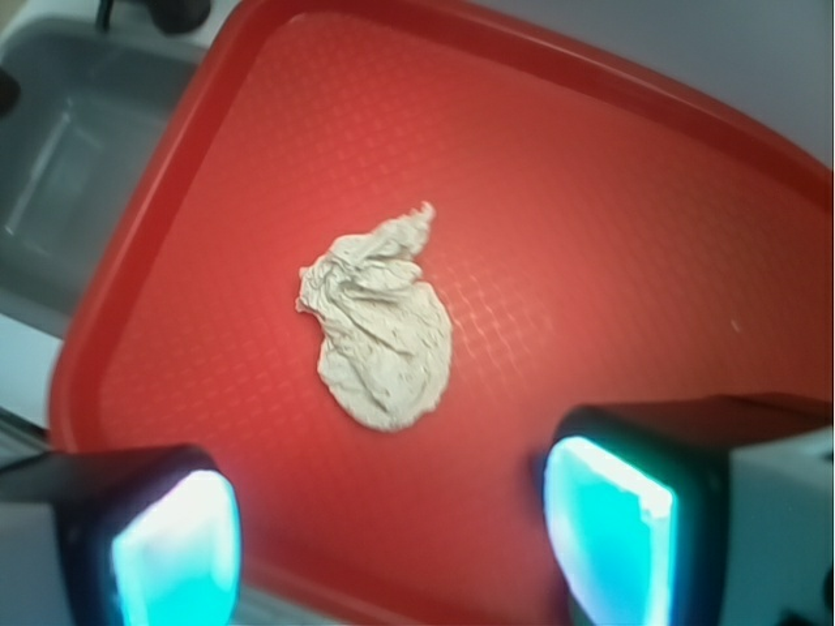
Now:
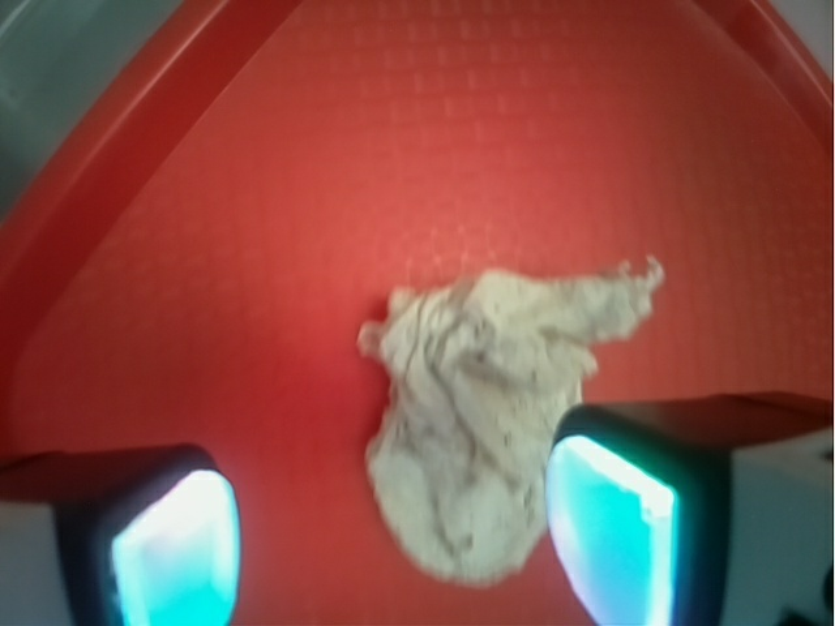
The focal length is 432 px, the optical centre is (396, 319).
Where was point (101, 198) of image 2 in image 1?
[136, 274]
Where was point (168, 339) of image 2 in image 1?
[191, 339]
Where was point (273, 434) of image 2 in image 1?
[262, 374]
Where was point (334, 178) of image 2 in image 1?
[257, 225]
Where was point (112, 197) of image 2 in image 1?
[142, 272]
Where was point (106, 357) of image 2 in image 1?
[158, 361]
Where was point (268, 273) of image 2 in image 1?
[235, 286]
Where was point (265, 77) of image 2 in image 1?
[206, 186]
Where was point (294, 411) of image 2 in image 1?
[270, 357]
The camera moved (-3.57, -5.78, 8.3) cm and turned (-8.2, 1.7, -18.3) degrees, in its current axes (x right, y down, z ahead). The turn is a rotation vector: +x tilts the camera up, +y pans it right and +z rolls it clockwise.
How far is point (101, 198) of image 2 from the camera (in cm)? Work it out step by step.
Same point in image 1: (136, 274)
Lens distortion: too large to triangulate
Depth ≈ 11.1 cm
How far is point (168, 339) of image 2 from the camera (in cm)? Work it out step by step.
Same point in image 1: (191, 339)
Lens distortion: small
Corrected for the turn = (191, 339) rotated by (8.2, -1.7, 18.3) degrees = (186, 208)
Disparity in y = 208 − 339 = -131 px
Pixels from centre = 208 − 319 = -111 px
Depth = (focal length × move down − pixels from centre × move ahead) ÷ disparity = (432 × (-5.78) − (-111) × 8.3) ÷ (-131) = (-2496.96 − (-921.3)) ÷ (-131) = -1575.66 ÷ (-131) = 12.0 cm
